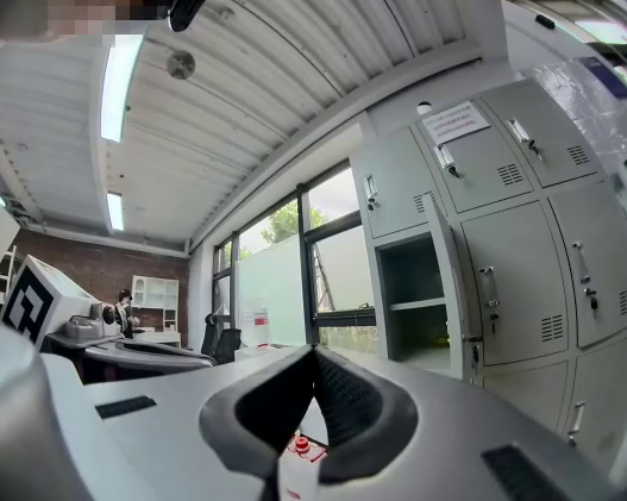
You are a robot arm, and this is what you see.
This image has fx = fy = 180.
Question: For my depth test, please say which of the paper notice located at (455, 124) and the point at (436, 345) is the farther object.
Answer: point at (436, 345)

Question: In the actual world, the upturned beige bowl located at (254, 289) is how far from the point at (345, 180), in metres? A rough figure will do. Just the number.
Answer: Upturned beige bowl not found

